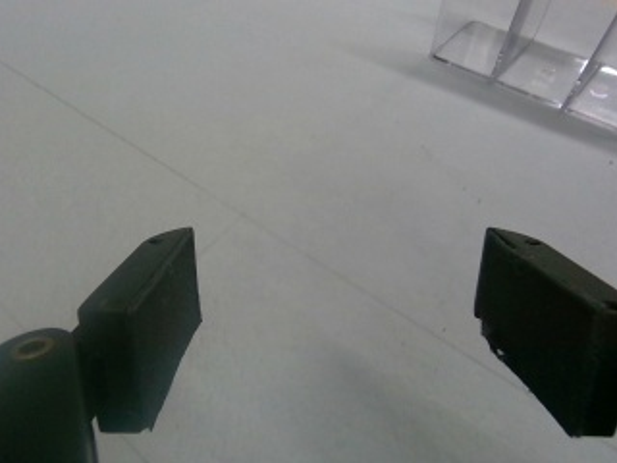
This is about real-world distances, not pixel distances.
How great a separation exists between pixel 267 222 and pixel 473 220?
93mm

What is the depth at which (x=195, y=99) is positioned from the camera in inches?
9.58

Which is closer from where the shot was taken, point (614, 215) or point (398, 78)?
point (614, 215)

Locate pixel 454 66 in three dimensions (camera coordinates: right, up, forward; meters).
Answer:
(0.090, 0.102, 0.261)

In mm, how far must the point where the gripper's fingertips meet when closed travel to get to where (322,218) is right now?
79

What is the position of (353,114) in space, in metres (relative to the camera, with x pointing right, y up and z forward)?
(0.025, 0.065, 0.234)

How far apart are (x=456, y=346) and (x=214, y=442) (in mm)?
91

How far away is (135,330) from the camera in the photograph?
0.217 feet

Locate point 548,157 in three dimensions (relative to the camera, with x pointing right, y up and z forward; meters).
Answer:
(0.121, 0.037, 0.213)

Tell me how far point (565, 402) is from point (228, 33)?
0.942 ft

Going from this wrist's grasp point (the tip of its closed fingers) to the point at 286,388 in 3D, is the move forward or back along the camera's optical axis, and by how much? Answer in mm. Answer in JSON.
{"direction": "forward", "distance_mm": 34}

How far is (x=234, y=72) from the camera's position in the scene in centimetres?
25.9

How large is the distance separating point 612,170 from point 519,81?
0.241 feet

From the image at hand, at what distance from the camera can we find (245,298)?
0.549 ft

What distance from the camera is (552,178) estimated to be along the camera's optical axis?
0.669 feet

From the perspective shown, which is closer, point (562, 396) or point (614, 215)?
point (562, 396)

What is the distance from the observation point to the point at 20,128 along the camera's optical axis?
0.230m

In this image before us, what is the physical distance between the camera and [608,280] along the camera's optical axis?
0.171 meters

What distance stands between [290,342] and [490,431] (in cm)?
7.3

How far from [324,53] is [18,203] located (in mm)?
196

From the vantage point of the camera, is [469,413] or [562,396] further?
[469,413]

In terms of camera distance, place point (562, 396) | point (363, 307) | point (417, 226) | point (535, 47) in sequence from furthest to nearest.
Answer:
point (535, 47), point (417, 226), point (363, 307), point (562, 396)

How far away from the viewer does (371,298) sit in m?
0.167

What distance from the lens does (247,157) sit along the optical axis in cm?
21.5

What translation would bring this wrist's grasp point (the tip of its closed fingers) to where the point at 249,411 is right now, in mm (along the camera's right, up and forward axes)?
(-27, -55, 30)

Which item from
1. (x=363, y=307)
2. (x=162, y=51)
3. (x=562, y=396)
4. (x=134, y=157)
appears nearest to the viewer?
(x=562, y=396)

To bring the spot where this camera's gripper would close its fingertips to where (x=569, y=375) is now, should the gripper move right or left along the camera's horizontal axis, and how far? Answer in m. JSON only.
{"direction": "right", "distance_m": 0.039}
